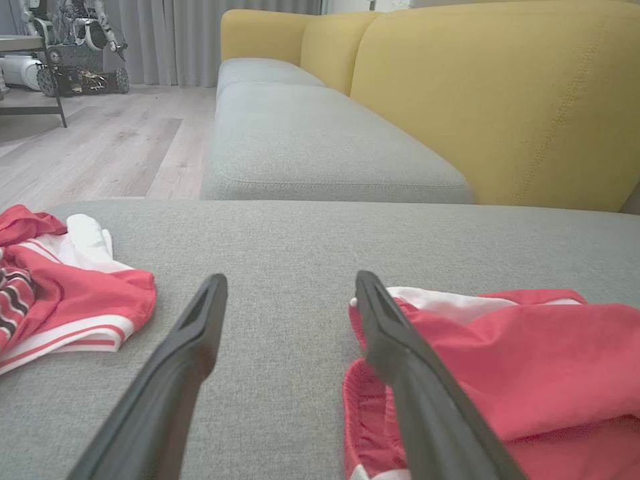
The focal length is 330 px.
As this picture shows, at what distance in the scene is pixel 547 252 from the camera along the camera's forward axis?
38.3cm

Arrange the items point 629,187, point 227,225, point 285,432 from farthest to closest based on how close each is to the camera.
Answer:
point 629,187, point 227,225, point 285,432

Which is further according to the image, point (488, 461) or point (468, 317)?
point (468, 317)

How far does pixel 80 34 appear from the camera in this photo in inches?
99.42

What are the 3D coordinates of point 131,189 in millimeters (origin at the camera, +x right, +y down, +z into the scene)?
(-744, -203, 1229)

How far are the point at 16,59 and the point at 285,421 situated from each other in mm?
3706

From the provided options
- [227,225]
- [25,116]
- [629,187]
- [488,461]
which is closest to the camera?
[488,461]

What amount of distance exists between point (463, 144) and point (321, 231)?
0.595m

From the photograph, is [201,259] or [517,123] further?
[517,123]

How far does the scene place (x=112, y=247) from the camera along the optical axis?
307 millimetres

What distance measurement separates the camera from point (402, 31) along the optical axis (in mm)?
1124

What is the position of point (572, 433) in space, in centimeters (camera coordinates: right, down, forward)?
(13.6, 10.4, 17.6)

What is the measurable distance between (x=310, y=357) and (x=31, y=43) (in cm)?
219.7

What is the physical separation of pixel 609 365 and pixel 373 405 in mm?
144

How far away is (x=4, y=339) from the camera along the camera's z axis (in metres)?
0.179

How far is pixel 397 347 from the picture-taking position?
0.078 meters

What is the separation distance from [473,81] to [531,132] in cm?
21.6

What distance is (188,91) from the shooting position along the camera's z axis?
3.072 metres

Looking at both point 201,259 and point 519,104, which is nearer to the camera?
point 201,259

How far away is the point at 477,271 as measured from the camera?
1.094 ft

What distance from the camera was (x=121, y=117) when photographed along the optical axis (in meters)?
2.094

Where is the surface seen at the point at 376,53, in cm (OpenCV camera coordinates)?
(21.6, -72.5, 130.6)

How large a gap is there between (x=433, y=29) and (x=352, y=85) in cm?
61.3
